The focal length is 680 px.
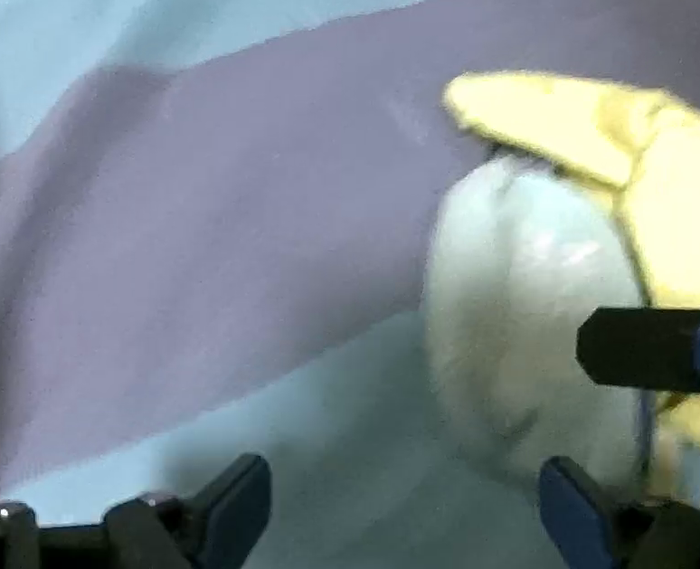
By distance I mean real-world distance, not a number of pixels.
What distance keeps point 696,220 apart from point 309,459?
134 mm

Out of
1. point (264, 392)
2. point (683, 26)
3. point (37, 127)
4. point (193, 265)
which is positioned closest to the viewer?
point (264, 392)

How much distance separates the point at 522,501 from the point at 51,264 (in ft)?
0.562

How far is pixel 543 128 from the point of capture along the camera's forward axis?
231mm

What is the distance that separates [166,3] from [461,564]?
293 mm

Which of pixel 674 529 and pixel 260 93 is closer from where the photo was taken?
pixel 674 529

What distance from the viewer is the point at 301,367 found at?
19.6cm

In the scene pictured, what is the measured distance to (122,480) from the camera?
0.174 m

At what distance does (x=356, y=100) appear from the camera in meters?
0.270

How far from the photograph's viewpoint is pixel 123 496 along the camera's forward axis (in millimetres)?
172

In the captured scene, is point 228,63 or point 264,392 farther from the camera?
point 228,63

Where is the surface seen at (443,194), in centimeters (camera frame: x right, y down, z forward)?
(3.3, -3.2, 23.7)

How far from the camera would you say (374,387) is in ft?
0.630

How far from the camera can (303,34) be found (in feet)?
0.988

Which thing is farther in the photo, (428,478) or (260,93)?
(260,93)

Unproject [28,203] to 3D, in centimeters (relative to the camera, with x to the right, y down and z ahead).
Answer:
(-12.0, -3.0, 22.9)

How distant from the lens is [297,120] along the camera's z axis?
0.263 metres

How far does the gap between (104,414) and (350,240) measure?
0.097 m

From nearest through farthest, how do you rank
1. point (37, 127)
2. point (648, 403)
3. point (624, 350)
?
point (624, 350), point (648, 403), point (37, 127)

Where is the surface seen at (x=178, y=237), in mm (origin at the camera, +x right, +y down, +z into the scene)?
(-59, -16, 227)

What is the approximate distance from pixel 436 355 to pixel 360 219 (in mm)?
66

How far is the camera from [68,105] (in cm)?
26.0
